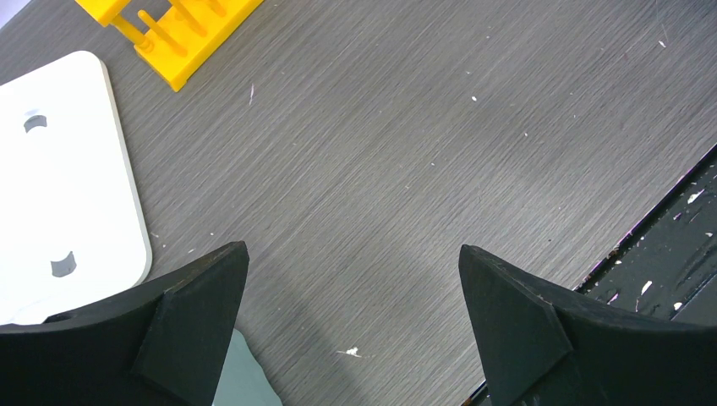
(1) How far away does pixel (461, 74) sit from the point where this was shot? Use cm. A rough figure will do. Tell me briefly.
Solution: Along the camera's viewing axis, pixel (461, 74) is 38 centimeters out.
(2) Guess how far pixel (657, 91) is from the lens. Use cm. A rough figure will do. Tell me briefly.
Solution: Pixel (657, 91) appears at a camera distance of 35 centimeters.
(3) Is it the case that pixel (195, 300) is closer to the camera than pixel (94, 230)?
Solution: Yes.
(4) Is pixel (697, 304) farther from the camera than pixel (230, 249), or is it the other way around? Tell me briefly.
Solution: Given pixel (697, 304) and pixel (230, 249), the farther one from the lens is pixel (697, 304).
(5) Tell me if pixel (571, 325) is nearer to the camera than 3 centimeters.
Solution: No.
